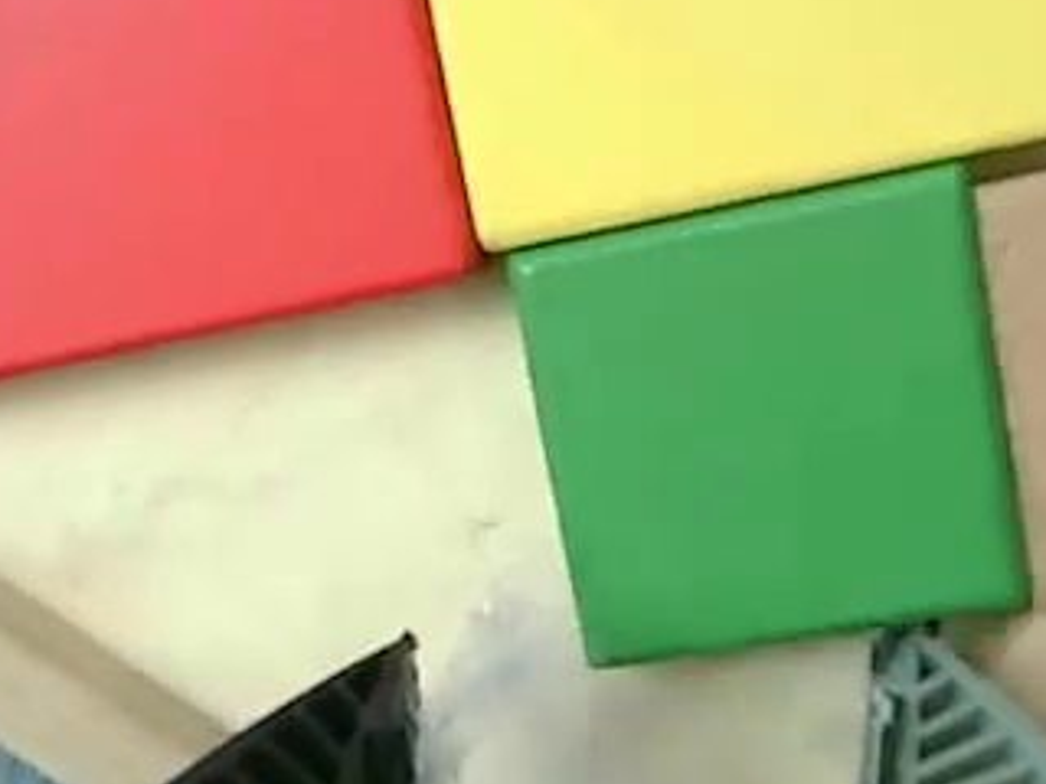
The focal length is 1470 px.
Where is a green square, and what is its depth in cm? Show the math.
Pixel: (769, 413)
Edge pixels: (549, 459), (994, 385)
Size in the image = √((994 − 549)² + (459 − 385)²) = 451 px
Actual size ≈ 4.1 cm
Depth = focal length × actual size / size in the image = 1470 × 4.1 / 451 = 13.4 cm
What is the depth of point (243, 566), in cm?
15.3
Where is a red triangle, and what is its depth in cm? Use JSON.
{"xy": [161, 125], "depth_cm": 14.0}
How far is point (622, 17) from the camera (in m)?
0.131
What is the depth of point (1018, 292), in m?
0.132
